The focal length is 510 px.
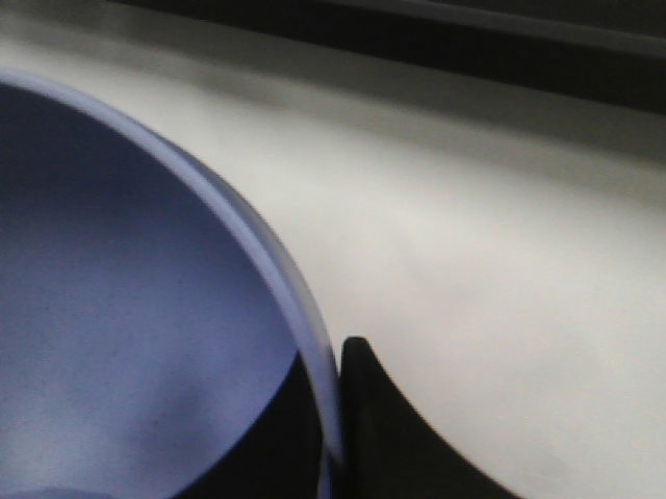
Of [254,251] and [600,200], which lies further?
[600,200]

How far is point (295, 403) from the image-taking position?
0.085 meters

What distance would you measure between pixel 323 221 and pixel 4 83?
25.0cm

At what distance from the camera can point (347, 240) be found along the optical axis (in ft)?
1.153

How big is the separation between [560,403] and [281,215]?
222mm

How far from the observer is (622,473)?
318mm

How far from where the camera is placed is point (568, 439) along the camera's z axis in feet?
1.071

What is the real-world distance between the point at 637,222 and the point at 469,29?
0.146 metres

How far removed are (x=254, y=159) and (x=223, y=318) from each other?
231mm

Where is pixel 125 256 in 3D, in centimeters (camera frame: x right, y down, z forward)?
(-6.4, 0.5, 15.5)

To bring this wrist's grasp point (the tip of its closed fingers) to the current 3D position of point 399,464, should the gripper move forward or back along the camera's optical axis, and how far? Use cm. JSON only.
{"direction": "back", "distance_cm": 4.9}

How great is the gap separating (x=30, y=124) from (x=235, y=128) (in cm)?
24.5

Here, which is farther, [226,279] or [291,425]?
[226,279]

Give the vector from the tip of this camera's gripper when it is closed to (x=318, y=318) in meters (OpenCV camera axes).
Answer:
(-0.005, -0.012, 0.008)

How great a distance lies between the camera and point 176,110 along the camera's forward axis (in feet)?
1.244

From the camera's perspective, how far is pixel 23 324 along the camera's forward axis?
0.515 ft

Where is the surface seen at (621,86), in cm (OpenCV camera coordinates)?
(12.4, -6.6, 22.4)

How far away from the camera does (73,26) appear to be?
1.302ft

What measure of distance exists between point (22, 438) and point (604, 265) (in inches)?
11.52

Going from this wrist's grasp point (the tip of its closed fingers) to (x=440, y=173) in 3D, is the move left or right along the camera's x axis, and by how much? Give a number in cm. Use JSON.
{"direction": "right", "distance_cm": 6.5}

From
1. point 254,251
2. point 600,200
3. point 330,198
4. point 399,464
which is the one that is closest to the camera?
point 399,464

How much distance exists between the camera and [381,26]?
252 millimetres

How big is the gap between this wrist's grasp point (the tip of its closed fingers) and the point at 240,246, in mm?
44

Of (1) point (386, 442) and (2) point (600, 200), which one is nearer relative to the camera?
(1) point (386, 442)

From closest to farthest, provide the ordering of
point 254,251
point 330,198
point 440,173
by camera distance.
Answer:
1. point 254,251
2. point 440,173
3. point 330,198

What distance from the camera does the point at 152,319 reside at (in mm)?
158

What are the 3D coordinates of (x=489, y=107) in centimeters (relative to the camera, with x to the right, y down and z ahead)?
(8.8, -7.6, 29.6)
